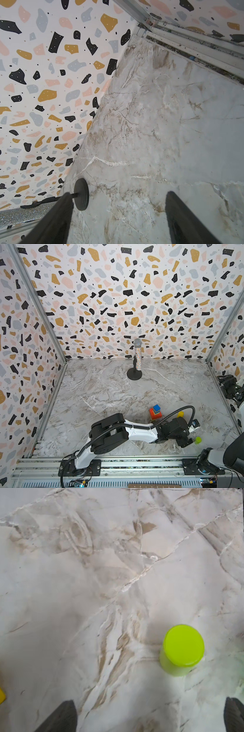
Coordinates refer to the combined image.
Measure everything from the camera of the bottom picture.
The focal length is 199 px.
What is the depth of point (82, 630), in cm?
18.3
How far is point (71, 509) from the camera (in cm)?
25.6
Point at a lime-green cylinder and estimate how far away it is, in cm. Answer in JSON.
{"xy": [181, 651], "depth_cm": 14.0}
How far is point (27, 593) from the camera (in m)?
0.197
